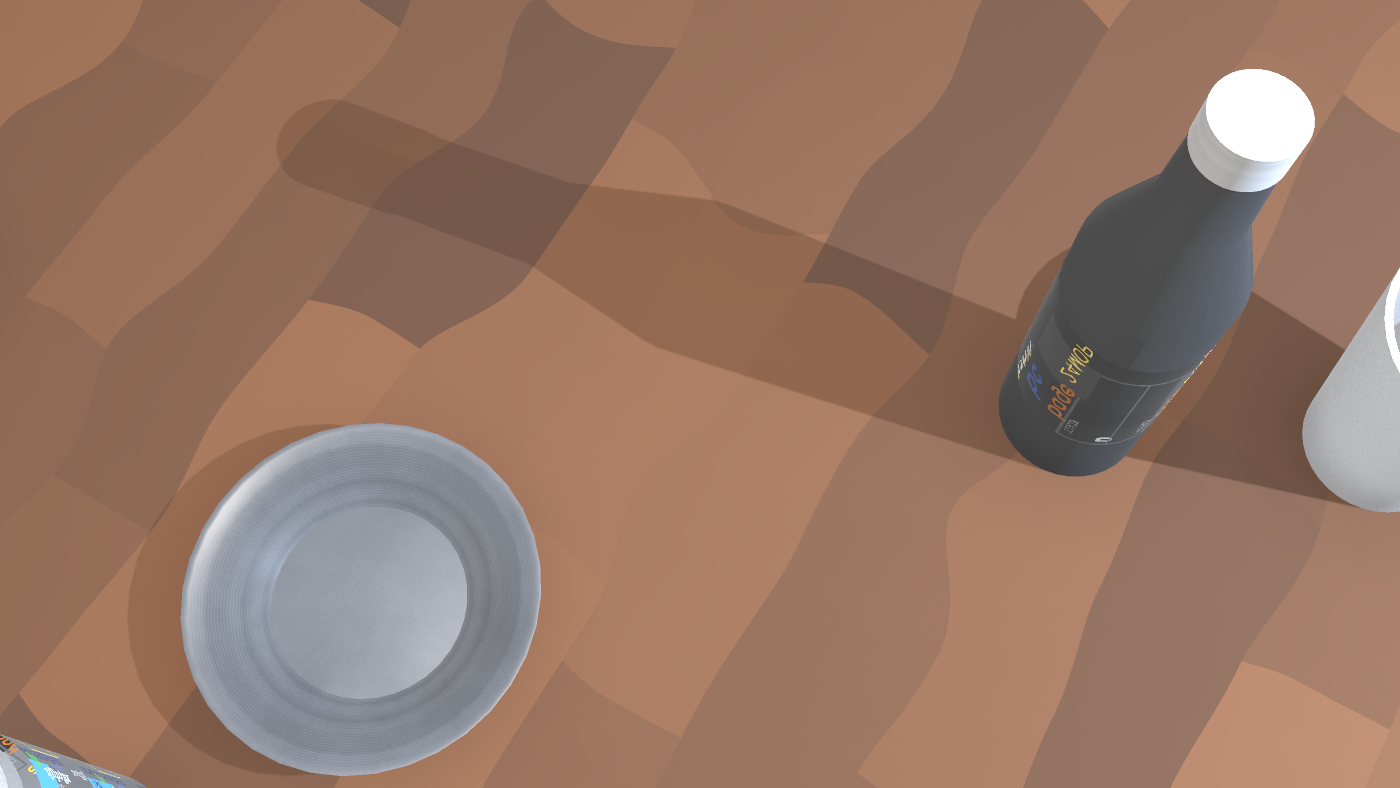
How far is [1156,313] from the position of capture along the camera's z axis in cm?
47.5

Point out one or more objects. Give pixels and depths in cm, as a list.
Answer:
- plate (360, 599): 59.1 cm

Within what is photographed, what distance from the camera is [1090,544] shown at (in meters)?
0.603

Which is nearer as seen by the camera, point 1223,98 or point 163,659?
point 1223,98

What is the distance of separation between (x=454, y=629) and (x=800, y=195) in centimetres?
24.5

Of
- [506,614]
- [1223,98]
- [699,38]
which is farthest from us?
[699,38]

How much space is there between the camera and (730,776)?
1.868 feet

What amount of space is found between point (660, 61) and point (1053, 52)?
184 mm

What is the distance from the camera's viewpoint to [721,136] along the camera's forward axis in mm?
674

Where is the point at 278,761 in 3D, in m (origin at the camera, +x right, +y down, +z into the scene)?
(-0.159, 0.138, 0.554)

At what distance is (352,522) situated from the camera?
603 millimetres

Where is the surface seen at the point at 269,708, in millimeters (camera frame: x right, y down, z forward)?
(-166, 121, 567)

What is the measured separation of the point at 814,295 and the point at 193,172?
0.941 feet

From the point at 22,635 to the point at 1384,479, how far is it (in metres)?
0.541

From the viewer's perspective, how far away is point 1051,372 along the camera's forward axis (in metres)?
0.546

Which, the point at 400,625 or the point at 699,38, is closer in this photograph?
the point at 400,625

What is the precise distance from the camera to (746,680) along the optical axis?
58.3 centimetres

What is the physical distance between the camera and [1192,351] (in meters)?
0.492
